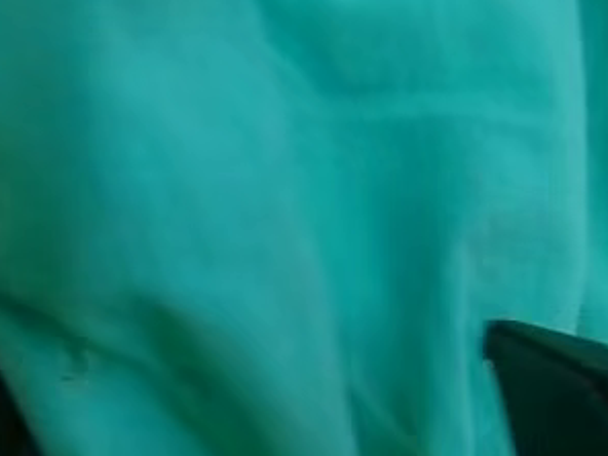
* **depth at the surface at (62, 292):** 6.9 cm
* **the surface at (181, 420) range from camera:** 8.0 cm
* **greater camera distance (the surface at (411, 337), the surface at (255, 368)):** the surface at (411, 337)
